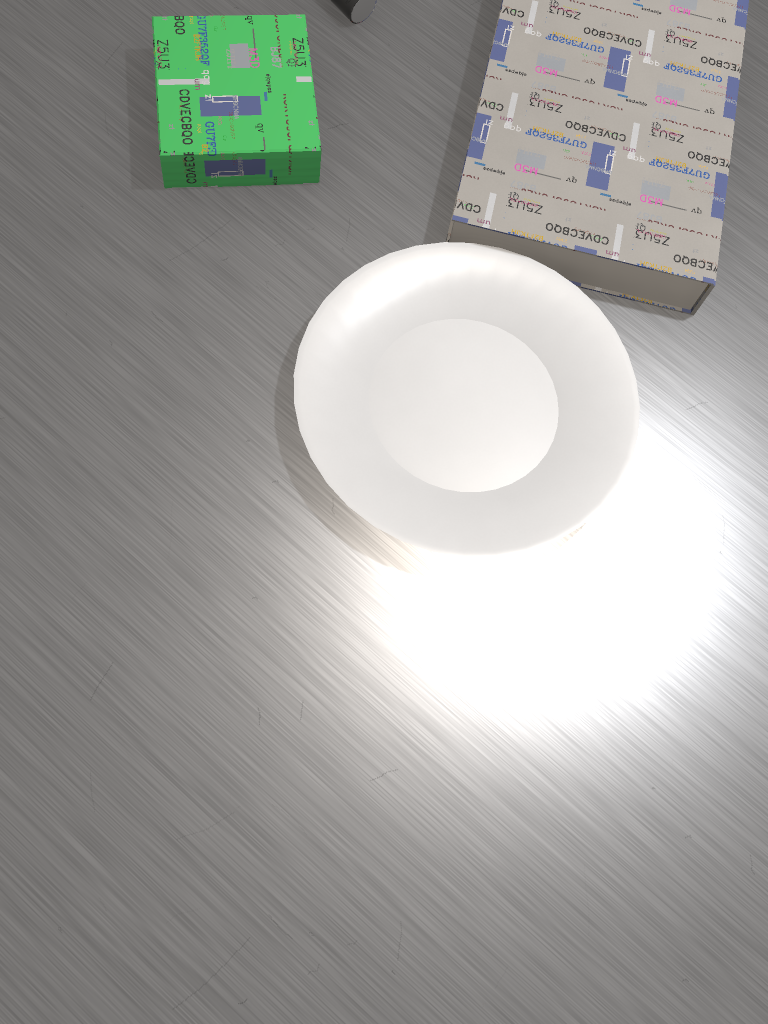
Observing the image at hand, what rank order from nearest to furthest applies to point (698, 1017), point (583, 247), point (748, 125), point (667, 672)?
point (698, 1017) < point (667, 672) < point (583, 247) < point (748, 125)

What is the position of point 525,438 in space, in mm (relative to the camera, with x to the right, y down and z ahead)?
(65, -34, 481)

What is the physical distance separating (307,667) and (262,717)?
0.03 meters

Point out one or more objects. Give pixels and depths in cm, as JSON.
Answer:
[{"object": "plate", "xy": [466, 399], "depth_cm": 48.5}]

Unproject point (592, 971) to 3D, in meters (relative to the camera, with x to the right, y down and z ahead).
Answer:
(0.081, 0.178, 0.408)

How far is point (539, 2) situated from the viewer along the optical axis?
0.54 meters

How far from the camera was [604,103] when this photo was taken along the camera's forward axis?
1.718 feet

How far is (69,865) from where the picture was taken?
1.320 ft

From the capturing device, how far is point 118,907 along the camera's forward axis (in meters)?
0.40

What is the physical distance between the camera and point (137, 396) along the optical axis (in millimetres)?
473

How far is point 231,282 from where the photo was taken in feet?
1.64

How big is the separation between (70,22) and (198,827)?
0.41 m

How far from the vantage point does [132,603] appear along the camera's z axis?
44.0 centimetres

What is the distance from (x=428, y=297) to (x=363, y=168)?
0.279 ft

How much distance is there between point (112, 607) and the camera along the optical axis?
439mm

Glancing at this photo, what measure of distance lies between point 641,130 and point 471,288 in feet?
0.40

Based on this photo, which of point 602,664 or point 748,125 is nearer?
point 602,664

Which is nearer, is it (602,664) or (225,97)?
(602,664)
